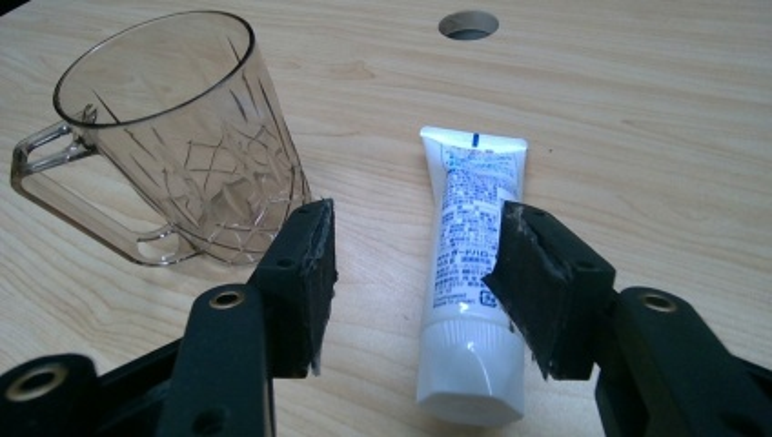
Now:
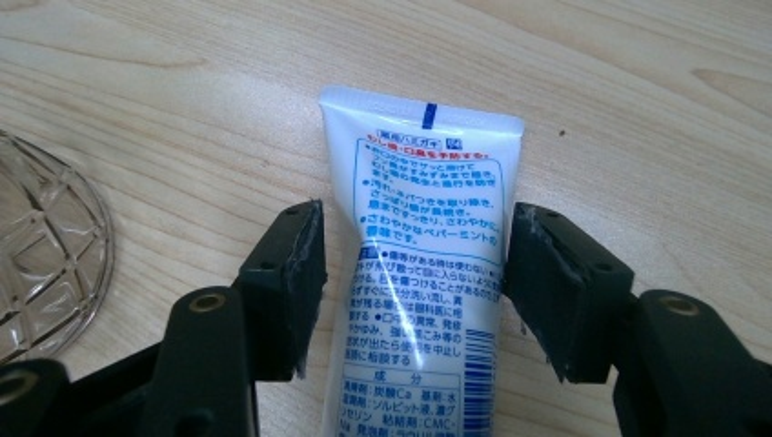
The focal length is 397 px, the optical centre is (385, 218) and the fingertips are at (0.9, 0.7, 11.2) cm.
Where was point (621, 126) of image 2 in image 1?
[584, 146]
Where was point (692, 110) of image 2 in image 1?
[625, 137]
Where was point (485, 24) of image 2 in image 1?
[502, 108]
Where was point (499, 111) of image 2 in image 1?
[513, 137]
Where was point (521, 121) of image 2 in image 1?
[526, 141]
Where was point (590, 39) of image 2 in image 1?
[561, 111]
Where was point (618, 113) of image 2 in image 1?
[582, 140]
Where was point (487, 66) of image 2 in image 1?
[505, 126]
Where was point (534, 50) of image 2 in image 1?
[530, 117]
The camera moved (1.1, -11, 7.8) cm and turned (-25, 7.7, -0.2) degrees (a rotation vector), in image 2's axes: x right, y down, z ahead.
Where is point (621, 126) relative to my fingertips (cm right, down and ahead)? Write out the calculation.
In image 1: (584, 146)
Lens distortion: small
Corrected for the turn = (584, 146) rotated by (25, -7.7, 0.2) degrees = (552, -50)
Shift in y = -50 - 126 = -176 px
Pixels from centre = -50 - 218 = -268 px
Depth = (focal length × move down - pixels from centre × move ahead) / shift = (397 × (-11) - (-268) × 7.8) / (-176) = (-4367 - (-2090.4)) / (-176) = -2276.6 / (-176) = 12.9 cm
Right of the camera = (x - centre x) × depth / focal length = (621 - 385) × 12.9 / 397 = 7.7 cm
Down from the camera = (y - centre y) × depth / focal length = (126 - 218) × 12.9 / 397 = -3.0 cm
Offset = (right, down, depth) - fingertips = (7.7, -3.0, 12.9) - (0.9, 0.7, 11.2) = (6.8, -3.7, 1.7) cm
Between the fingers? no
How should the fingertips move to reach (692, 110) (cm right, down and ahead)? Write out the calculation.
In image 1: (625, 137)
Lens distortion: small
Corrected for the turn = (625, 137) rotated by (25, -7.7, 0.2) degrees = (598, -59)
Shift in y = -59 - 110 = -169 px
Pixels from centre = -59 - 218 = -277 px
Depth = (focal length × move down - pixels from centre × move ahead) / shift = (397 × (-11) - (-277) × 7.8) / (-169) = (-4367 - (-2160.6)) / (-169) = -2206.4 / (-169) = 13.1 cm
Right of the camera ≈ 10.3 cm
Down from the camera ≈ -3.6 cm
Offset = (right, down, depth) - fingertips = (10.3, -3.6, 13.1) - (0.9, 0.7, 11.2) = (9.4, -4.3, 1.9) cm
Between the fingers? no
